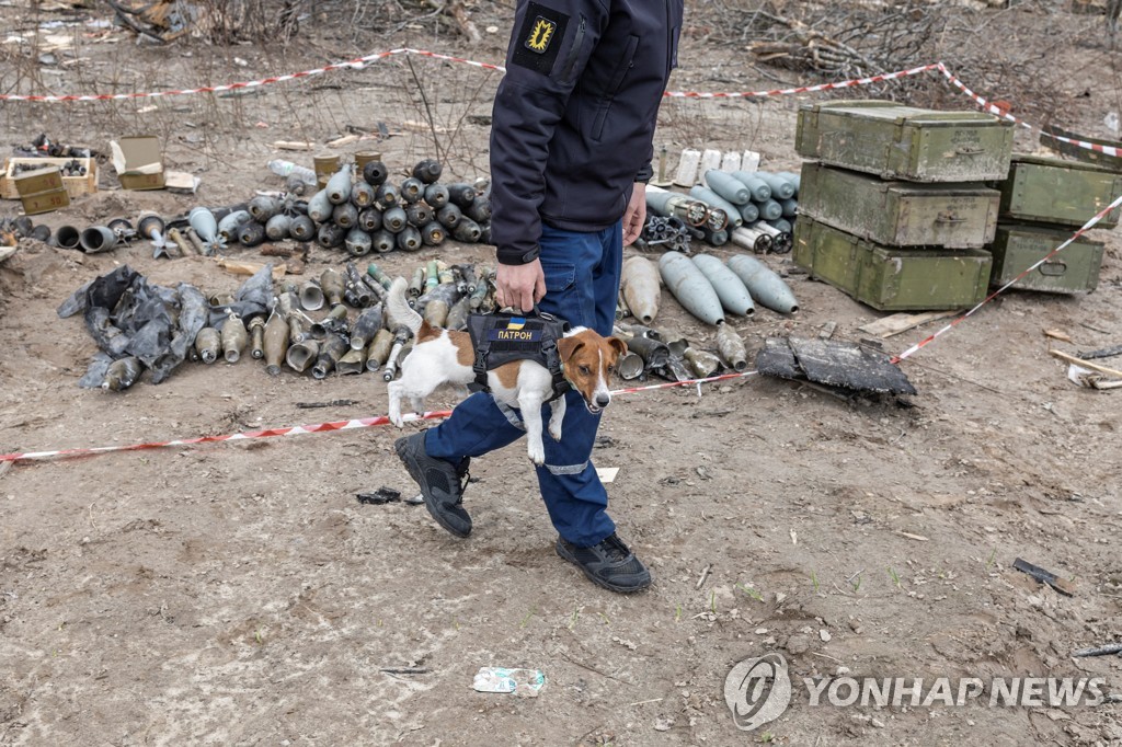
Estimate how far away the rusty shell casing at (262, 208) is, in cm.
755.9
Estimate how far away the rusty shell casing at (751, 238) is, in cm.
800.8
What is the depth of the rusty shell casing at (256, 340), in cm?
584.4
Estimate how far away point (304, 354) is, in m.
5.664
